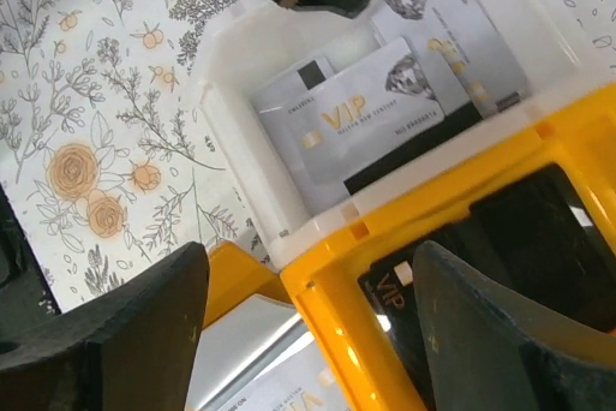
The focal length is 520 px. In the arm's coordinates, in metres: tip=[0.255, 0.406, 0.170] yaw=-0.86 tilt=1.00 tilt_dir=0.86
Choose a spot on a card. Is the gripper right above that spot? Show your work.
Card: pixel (432, 13)
Spot straight below the gripper: (356, 247)
Offset right in the image ≈ 0.037 m
Offset up in the image ≈ 0.134 m
Image right, in the arm's axes = (cos(yaw), sin(yaw)) = (cos(-0.86), sin(-0.86)) = (0.652, -0.758)
Image up, in the arm's axes = (-sin(yaw), cos(yaw)) = (0.758, 0.652)
Move = offset right × image right + offset up × image up = 0.037 × (0.652, -0.758) + 0.134 × (0.758, 0.652) = (0.126, 0.059) m
Target = tip + move = (0.255, 0.406) + (0.126, 0.059) = (0.381, 0.465) m
Distance to move = √(0.126² + 0.059²) = 0.139 m
Lined up (within 0.02 m)? 0.139 ≥ 0.02, so no
